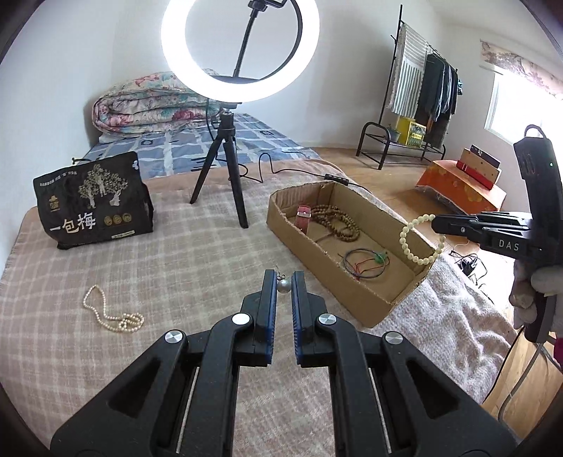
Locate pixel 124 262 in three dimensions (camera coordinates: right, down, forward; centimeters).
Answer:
(-24.5, 6.4, 26.8)

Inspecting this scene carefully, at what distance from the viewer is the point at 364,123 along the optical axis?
2.05m

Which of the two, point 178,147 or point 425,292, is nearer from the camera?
point 425,292

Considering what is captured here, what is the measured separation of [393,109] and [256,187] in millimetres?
1797

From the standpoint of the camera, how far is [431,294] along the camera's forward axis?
295 millimetres

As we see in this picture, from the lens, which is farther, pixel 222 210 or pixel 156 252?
pixel 222 210

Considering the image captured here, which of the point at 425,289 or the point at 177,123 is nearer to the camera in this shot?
the point at 425,289

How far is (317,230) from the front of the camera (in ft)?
1.27

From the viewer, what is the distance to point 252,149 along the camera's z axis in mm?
769

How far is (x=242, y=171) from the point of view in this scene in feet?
1.87

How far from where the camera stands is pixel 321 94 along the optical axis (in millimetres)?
1681

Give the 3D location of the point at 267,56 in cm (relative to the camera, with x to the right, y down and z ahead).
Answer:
(-11.2, -124.9, 128.5)

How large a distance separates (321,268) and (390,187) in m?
1.46

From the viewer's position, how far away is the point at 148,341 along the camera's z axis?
0.19 meters

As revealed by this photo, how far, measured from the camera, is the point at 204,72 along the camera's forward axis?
24.3 cm

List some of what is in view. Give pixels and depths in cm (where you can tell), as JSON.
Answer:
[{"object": "clothes rack", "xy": [422, 88], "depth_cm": 155.5}, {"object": "lit ring light", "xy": [240, 53]}, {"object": "folded floral quilt", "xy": [148, 102], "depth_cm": 78.8}, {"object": "bed", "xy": [176, 253], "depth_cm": 30.7}, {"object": "small silver ball earring", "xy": [283, 285], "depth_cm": 11.8}]

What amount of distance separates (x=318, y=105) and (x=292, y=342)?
195.2 centimetres

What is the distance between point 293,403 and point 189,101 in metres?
1.17
